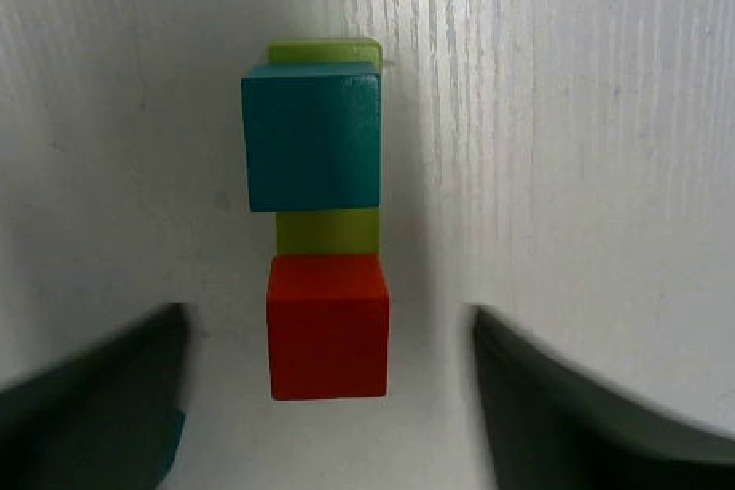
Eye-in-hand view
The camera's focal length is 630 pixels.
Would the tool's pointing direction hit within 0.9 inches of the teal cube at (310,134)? No
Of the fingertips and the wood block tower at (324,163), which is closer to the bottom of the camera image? The fingertips
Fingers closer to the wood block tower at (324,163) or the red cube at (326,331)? The red cube
